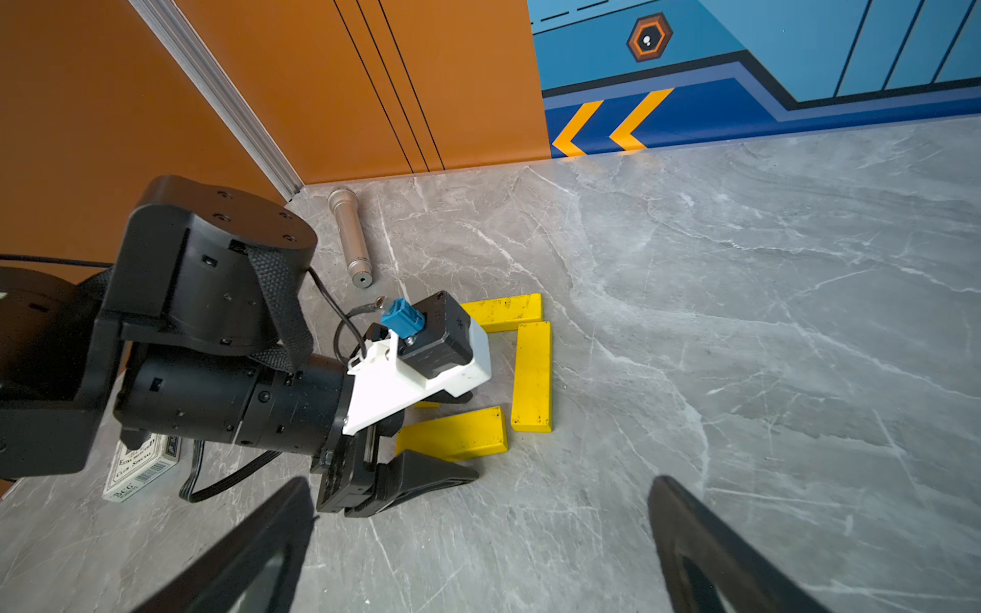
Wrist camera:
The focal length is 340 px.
The bright yellow rectangular block at (x=502, y=313) is located twenty-four centimetres from the end effector's fingertips.
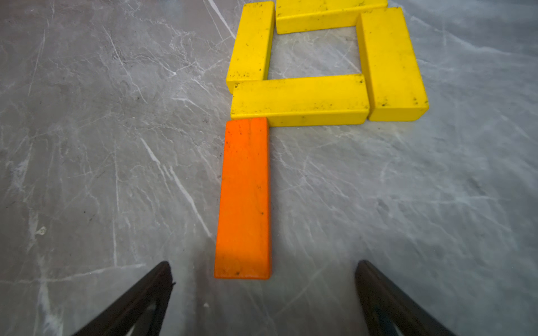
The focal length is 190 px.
The bright yellow rectangular block at (x=251, y=54) is located fourteen centimetres from the end effector's fingertips.
